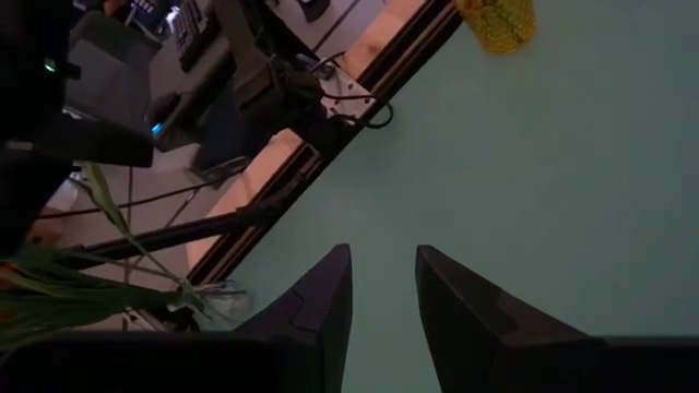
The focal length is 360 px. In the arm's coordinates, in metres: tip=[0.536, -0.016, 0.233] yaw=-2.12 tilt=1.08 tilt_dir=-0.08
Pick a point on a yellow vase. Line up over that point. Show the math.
Yellow vase: pixel (500, 20)
Spot straight below the gripper: (565, 348)
Offset right in the picture: about 0.036 m (measured in the arm's xy plane; from this camera angle, the point appears left of the landing spot)
Offset up in the picture: about 0.317 m
Picture right, in the arm's axes = (cos(yaw), sin(yaw)) = (cos(-2.12), sin(-2.12)) = (-0.522, -0.853)
Picture up, in the arm's axes = (-sin(yaw), cos(yaw)) = (0.853, -0.522)
Move = offset right * picture right + offset up * picture up = 0.036 * (-0.522, -0.853) + 0.317 * (0.853, -0.522) = (0.252, -0.196) m
Goal = tip + move = (0.536, -0.016) + (0.252, -0.196) = (0.788, -0.212) m
Distance to move = sqrt(0.252^2 + (-0.196)^2) = 0.319 m
Lined up before the move (within 0.02 m)? 0.319 >= 0.02, so no
